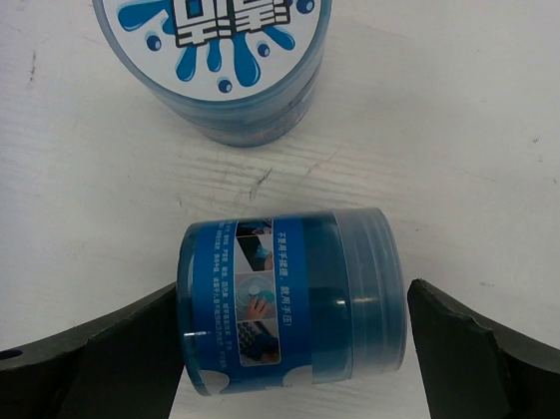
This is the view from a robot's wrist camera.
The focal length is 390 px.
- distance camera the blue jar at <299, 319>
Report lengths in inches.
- 4.7 in from the camera.
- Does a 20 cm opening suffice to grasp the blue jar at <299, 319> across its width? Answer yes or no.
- yes
